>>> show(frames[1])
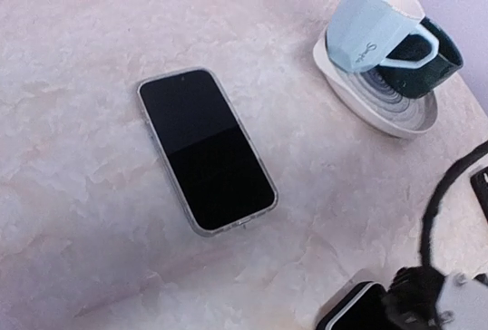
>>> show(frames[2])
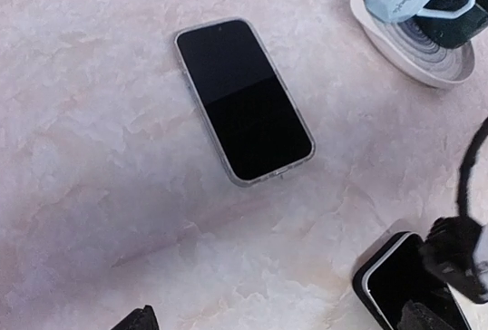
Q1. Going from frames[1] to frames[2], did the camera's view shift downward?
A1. yes

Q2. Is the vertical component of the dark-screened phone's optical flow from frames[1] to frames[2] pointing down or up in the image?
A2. up

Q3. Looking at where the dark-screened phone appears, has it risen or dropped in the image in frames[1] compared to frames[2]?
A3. dropped

